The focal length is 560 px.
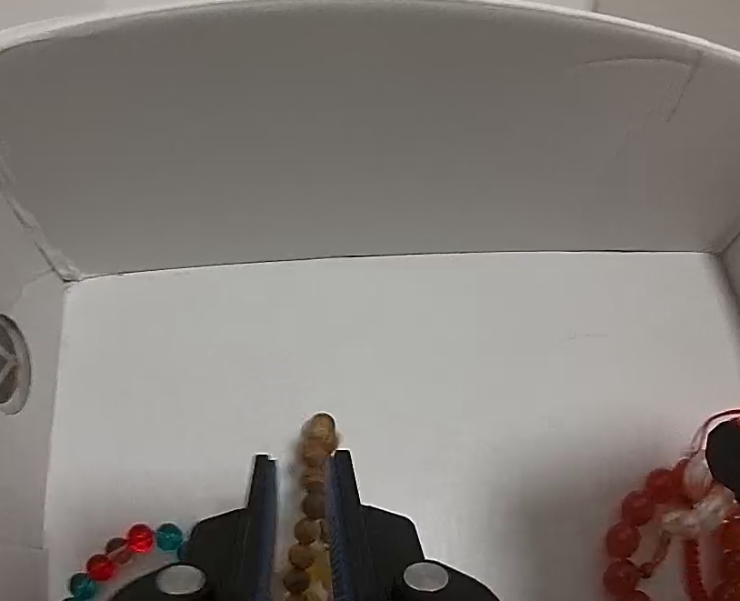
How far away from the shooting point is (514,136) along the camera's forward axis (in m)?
0.182

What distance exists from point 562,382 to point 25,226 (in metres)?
0.215

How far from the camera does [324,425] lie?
18.9 centimetres

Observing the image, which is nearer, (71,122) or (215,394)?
(71,122)

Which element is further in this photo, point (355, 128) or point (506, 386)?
point (506, 386)

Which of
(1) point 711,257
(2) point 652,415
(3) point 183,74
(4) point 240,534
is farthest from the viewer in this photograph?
(1) point 711,257

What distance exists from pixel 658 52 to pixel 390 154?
0.099 m

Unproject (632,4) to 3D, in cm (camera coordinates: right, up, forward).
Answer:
(18.3, 20.1, 31.1)

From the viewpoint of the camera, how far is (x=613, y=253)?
0.252m

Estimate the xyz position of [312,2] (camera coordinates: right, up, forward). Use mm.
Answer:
(-13, 78, 130)

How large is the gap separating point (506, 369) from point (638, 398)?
0.203ft

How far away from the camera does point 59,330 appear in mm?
201

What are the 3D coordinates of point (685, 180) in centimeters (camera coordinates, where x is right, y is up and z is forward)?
(13.6, 5.3, 20.9)

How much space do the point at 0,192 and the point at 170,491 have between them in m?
0.120

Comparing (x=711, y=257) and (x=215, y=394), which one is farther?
(x=711, y=257)

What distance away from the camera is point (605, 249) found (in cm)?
25.1

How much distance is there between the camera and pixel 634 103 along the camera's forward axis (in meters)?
0.172

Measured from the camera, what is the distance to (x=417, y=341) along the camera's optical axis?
0.218 metres

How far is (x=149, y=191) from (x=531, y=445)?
166 mm

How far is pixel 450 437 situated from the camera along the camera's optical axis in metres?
0.200

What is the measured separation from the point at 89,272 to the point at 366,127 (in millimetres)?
130

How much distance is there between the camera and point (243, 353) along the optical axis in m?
0.208

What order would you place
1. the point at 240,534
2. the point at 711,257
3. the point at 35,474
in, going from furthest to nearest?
the point at 711,257 → the point at 35,474 → the point at 240,534
